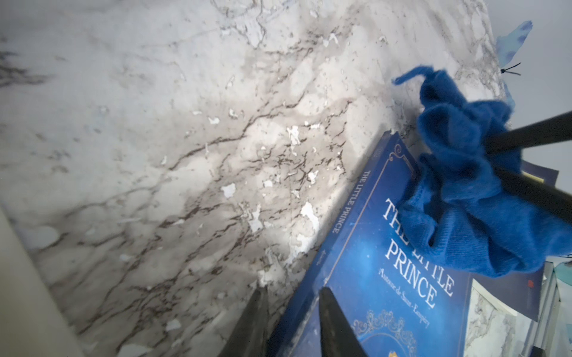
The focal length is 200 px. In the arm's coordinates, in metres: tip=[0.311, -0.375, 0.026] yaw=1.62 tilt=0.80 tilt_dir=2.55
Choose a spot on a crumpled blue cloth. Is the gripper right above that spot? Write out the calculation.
Crumpled blue cloth: pixel (464, 185)
Spot straight below the gripper: (283, 291)
Offset right in the picture ≈ 0.103 m
Offset up in the picture ≈ 0.051 m
Picture right, in the arm's axes = (cos(yaw), sin(yaw)) = (cos(1.62), sin(1.62)) = (-0.049, 0.999)
Picture up, in the arm's axes = (-sin(yaw), cos(yaw)) = (-0.999, -0.049)
Move = offset right × picture right + offset up × picture up = 0.103 × (-0.049, 0.999) + 0.051 × (-0.999, -0.049) = (-0.056, 0.100) m
New position = tip + move = (0.311, -0.375) + (-0.056, 0.100) = (0.255, -0.275) m
Length of the move = √((-0.056)² + 0.100²) = 0.115 m
Lined up (within 0.02 m)? 0.115 ≥ 0.02, so no
